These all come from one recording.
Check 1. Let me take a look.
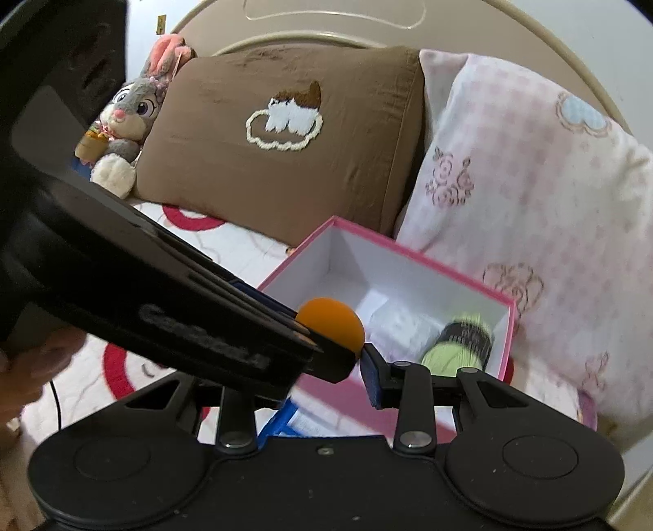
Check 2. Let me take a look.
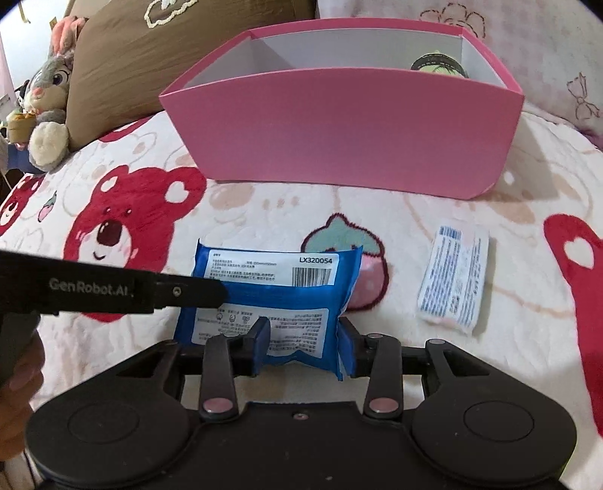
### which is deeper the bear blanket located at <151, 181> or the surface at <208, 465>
the bear blanket located at <151, 181>

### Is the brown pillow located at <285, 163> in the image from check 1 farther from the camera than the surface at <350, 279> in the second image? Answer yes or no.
yes

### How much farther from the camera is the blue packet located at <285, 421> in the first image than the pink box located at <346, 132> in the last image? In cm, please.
14.7 centimetres

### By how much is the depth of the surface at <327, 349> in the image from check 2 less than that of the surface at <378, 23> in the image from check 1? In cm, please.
21.3 centimetres

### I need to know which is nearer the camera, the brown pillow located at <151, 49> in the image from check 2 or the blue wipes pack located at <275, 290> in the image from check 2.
the blue wipes pack

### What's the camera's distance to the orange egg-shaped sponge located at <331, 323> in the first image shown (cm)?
approximately 13.8 centimetres

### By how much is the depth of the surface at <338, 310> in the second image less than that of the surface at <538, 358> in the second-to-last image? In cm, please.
23.0 centimetres

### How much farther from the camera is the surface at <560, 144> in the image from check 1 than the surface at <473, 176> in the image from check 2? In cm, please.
6.7 centimetres

